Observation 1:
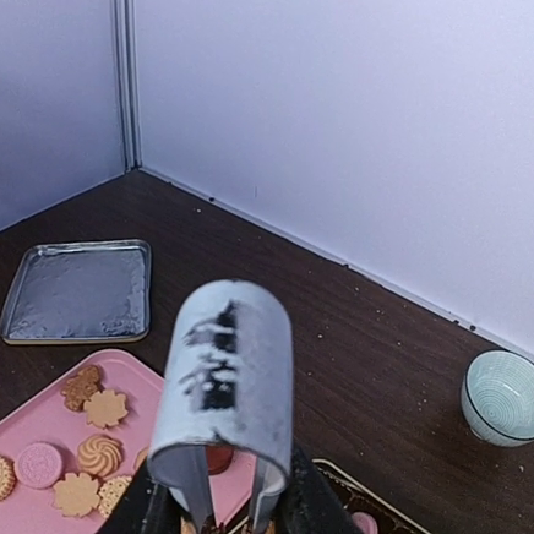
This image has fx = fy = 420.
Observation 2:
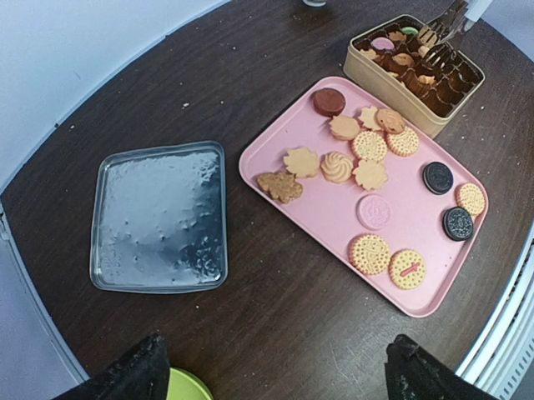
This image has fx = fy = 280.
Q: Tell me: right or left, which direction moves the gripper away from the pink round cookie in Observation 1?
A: right
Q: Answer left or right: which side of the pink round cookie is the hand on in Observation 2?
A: left
